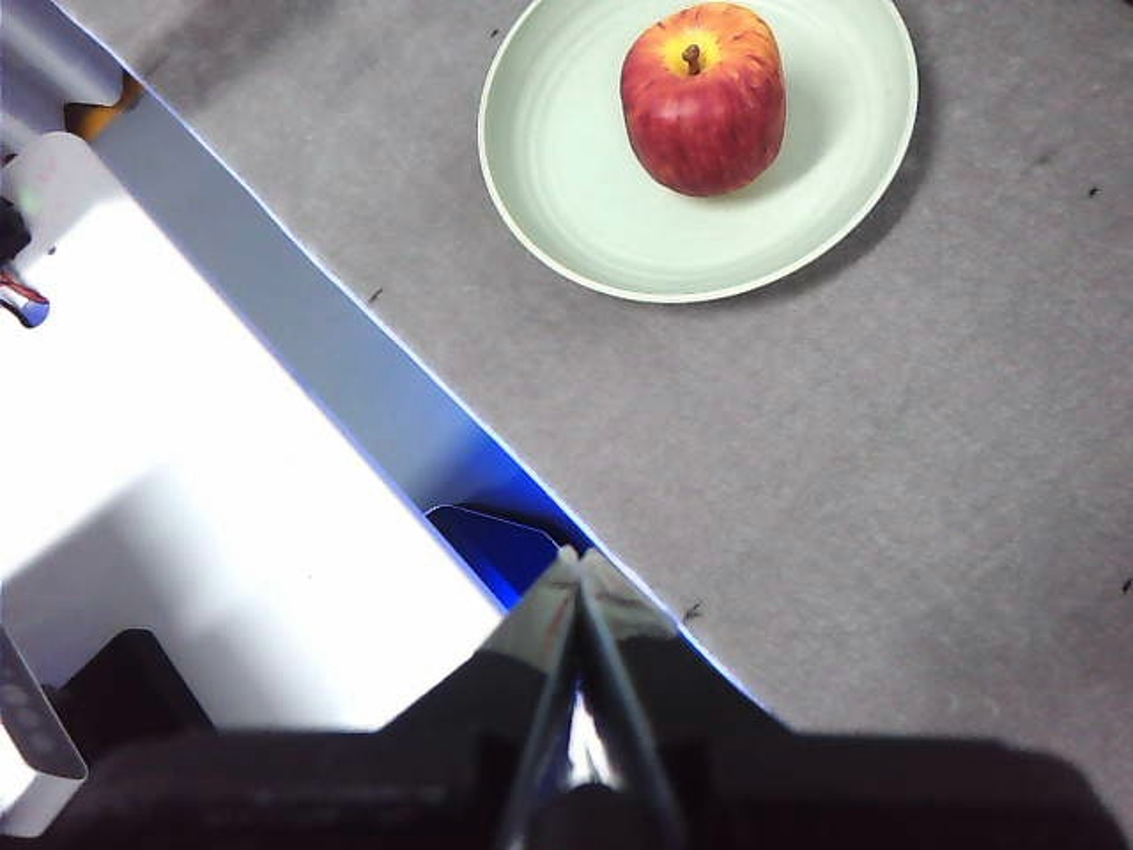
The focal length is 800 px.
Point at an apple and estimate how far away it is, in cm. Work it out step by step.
Pixel: (701, 100)
Edge pixels: (623, 113), (784, 88)
Apparent size = sqrt((784 - 623)^2 + (113 - 88)^2) = 163 px
Actual size: about 6.5 cm
Distance from the camera = focal length * actual size / apparent size = 800 * 6.5 / 163 = 31.9 cm
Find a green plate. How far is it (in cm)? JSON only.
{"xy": [586, 193], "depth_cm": 39.3}
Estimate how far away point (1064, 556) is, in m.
0.307
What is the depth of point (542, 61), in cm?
41.7
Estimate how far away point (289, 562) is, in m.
0.378
